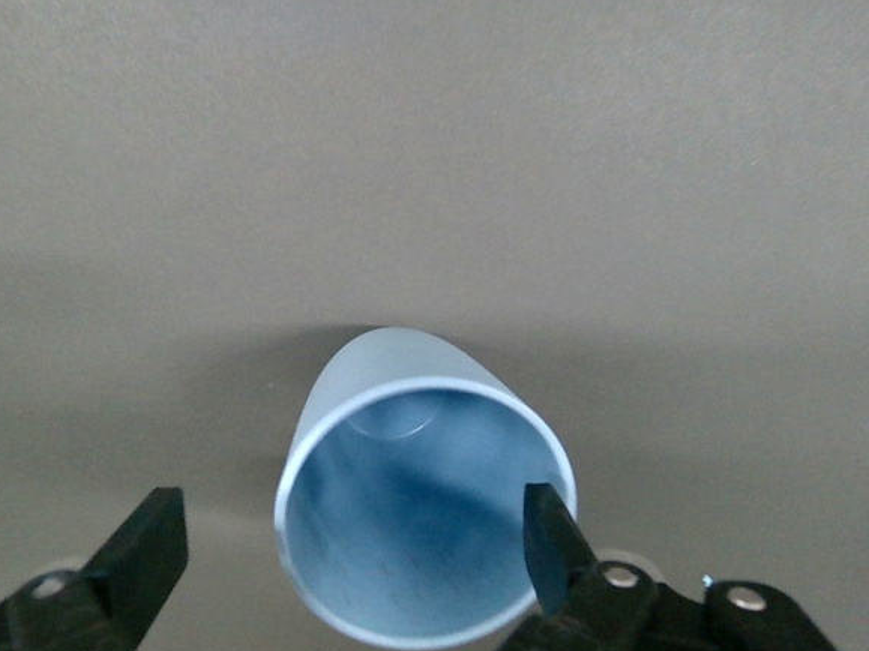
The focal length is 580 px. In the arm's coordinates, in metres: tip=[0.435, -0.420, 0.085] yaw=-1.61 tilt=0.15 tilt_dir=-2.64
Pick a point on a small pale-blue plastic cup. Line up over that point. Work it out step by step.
Small pale-blue plastic cup: pixel (419, 515)
Spot straight below the gripper: (353, 405)
Gap right in the image ≈ 0.023 m
Gap up in the image ≈ -0.021 m
Image right, in the arm's axes = (cos(yaw), sin(yaw)) = (cos(-1.61), sin(-1.61)) = (-0.039, -0.999)
Image up, in the arm's axes = (-sin(yaw), cos(yaw)) = (0.999, -0.039)
Move = gap right × image right + gap up × image up = 0.023 × (-0.039, -0.999) + (-0.021) × (0.999, -0.039) = (-0.022, -0.022) m
Target = tip + move = (0.435, -0.420) + (-0.022, -0.022) = (0.413, -0.442) m
Distance to move = √((-0.022)² + (-0.022)²) = 0.031 m
Already lined up (within 0.02 m)? 0.031 ≥ 0.02, so no
